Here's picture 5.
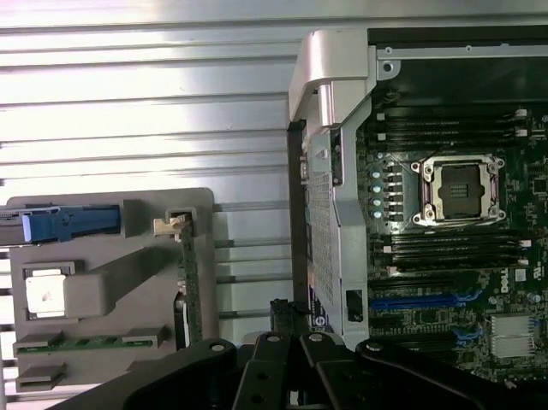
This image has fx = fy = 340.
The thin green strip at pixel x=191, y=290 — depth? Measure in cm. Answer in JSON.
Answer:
{"estimate_cm": 30.2}
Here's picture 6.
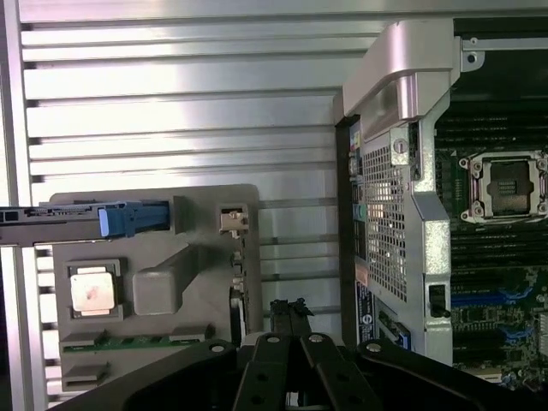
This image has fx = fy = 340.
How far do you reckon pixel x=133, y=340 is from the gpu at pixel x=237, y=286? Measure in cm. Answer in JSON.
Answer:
{"estimate_cm": 14.2}
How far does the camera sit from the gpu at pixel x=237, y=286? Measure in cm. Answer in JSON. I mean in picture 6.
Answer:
{"estimate_cm": 29.4}
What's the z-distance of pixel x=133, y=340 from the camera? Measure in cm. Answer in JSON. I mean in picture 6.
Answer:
{"estimate_cm": 34.6}
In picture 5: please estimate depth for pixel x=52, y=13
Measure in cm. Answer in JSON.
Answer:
{"estimate_cm": 35.8}
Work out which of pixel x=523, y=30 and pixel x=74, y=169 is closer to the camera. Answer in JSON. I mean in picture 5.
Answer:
{"estimate": "pixel x=523, y=30"}
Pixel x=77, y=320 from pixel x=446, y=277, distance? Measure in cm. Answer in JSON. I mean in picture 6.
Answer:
{"estimate_cm": 34.3}
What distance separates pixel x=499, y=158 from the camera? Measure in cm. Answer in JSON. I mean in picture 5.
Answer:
{"estimate_cm": 35.7}
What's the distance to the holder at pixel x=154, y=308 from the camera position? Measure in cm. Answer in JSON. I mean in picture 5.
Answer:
{"estimate_cm": 36.6}
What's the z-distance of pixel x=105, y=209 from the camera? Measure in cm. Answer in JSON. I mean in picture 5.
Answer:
{"estimate_cm": 30.0}
